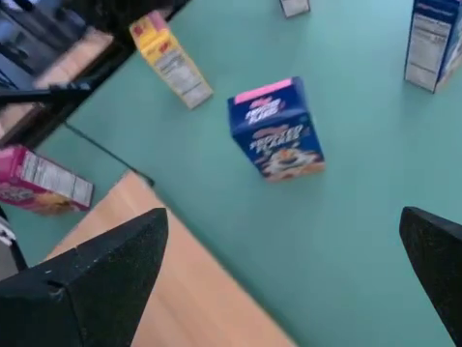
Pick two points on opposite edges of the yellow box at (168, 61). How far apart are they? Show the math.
True span ≈ 4.4 cm
Edge pixels: (156, 70), (184, 51)
Span in pixels = √((184 - 156)² + (70 - 51)²) = 34 px
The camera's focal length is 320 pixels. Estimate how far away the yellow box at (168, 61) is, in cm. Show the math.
Distance from the camera = focal length × true span / span in pixels = 320 × 4.4 / 34 = 41.4 cm
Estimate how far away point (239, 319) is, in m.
0.295
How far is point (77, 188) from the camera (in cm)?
47.0
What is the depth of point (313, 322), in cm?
32.0
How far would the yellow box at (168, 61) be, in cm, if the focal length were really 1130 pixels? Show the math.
Distance from the camera = focal length × true span / span in pixels = 1130 × 4.4 / 34 = 146.2 cm
